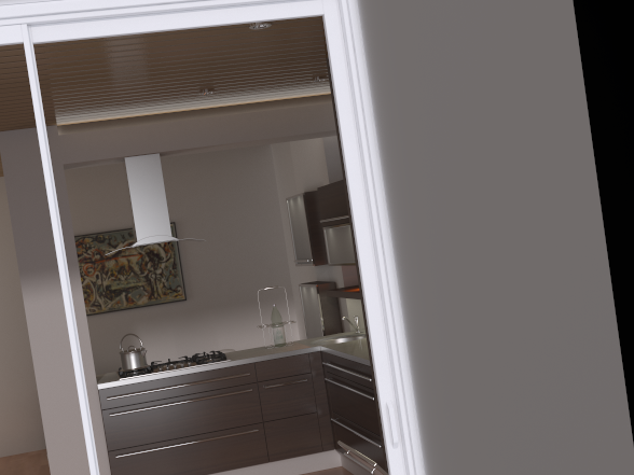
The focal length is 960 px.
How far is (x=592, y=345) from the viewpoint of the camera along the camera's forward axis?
11.9ft

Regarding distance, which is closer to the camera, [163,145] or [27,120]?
[27,120]

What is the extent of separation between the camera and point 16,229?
640 cm

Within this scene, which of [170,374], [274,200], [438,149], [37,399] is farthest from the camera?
[274,200]

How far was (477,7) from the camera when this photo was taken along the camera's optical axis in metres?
3.55

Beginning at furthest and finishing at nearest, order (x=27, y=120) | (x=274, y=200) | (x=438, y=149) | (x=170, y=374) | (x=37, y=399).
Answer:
(x=274, y=200), (x=37, y=399), (x=170, y=374), (x=27, y=120), (x=438, y=149)

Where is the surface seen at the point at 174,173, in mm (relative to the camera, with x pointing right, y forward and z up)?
(-1443, 9621, 642)

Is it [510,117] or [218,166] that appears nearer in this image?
[510,117]

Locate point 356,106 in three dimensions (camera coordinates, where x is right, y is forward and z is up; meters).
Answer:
(0.14, 3.45, 0.47)

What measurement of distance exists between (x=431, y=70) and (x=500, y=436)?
1360 millimetres

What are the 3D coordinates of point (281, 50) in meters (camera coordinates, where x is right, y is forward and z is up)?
(-0.19, 5.13, 1.00)

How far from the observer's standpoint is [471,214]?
3520 millimetres

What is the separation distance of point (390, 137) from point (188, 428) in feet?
12.2

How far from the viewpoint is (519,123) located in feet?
11.7

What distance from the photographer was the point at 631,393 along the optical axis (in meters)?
3.66

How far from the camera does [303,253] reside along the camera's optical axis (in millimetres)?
7947

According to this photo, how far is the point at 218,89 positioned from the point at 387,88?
280 cm

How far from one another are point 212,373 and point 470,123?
11.9ft

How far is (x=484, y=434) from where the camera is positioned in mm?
3506

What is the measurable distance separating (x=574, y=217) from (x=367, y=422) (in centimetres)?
273

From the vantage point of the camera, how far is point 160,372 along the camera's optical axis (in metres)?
6.57

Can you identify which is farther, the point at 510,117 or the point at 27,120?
the point at 27,120

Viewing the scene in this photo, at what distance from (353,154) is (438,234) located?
0.42 metres
